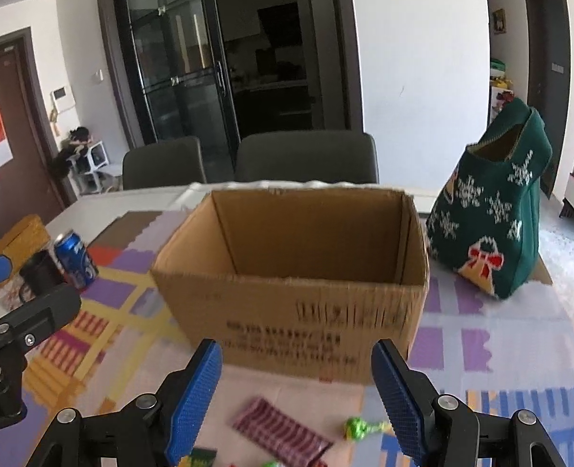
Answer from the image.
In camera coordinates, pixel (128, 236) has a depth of 621 mm.
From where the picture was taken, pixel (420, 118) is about 1165 mm away.
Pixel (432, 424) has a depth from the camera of 60 mm.
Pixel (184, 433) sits 66 mm from the camera.
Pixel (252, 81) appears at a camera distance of 3358 mm.
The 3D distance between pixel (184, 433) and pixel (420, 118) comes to 1396 mm.
